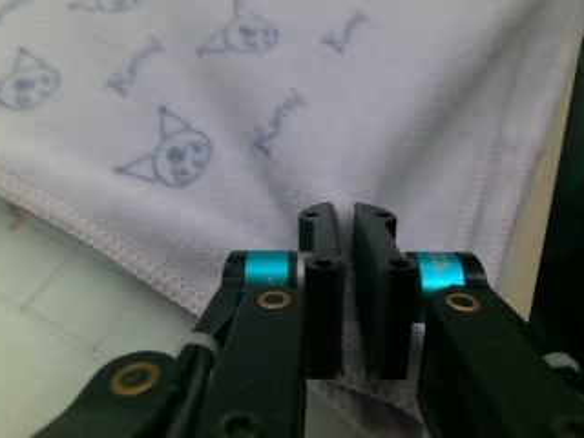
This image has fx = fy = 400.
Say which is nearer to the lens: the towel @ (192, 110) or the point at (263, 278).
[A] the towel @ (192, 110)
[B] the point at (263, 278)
[B]
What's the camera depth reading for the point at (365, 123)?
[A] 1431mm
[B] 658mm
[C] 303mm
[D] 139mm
[D]
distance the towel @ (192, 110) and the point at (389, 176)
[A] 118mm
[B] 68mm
[B]
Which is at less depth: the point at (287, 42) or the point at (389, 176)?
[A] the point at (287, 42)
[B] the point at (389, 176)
[B]
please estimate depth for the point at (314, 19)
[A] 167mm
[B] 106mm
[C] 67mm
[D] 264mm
[A]
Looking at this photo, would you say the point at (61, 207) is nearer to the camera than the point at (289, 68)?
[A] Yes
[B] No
[A]
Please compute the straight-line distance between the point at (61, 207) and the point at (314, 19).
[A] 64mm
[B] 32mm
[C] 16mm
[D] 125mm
[D]
